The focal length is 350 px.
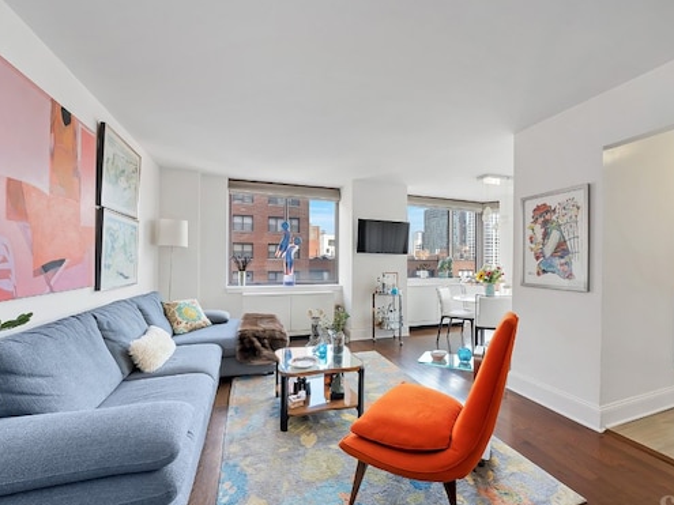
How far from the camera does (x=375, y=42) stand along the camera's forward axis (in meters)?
1.87

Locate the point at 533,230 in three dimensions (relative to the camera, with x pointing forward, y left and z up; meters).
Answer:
(2.85, -1.68, 0.18)

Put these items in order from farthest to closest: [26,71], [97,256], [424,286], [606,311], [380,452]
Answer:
[424,286] > [97,256] > [606,311] > [26,71] > [380,452]

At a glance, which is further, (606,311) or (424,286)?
(424,286)

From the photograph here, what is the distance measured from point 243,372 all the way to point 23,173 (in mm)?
2326

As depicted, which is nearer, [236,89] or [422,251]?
[236,89]

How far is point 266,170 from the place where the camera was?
4.64 meters

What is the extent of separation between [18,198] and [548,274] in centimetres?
340

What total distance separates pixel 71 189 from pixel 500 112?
304cm

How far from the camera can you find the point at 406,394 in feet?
6.33

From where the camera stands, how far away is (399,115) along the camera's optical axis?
9.16ft

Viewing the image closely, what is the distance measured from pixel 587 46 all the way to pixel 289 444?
9.53 ft

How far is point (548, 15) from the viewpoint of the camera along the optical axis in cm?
158

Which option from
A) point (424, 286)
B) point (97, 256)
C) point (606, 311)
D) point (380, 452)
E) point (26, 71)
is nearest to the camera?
point (380, 452)

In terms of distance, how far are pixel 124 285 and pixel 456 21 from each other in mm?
3298

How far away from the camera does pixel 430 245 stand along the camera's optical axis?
6.42 metres

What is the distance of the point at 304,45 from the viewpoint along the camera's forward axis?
6.35 feet

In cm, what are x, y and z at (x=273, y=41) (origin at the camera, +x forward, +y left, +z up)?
(192, 33, 113)

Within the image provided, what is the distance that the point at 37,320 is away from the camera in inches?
79.0

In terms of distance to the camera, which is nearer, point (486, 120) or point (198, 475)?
point (198, 475)

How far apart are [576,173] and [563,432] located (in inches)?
73.9

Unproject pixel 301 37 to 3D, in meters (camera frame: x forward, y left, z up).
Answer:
(1.87, 0.18, 1.13)

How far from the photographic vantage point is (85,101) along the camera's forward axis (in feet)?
8.35
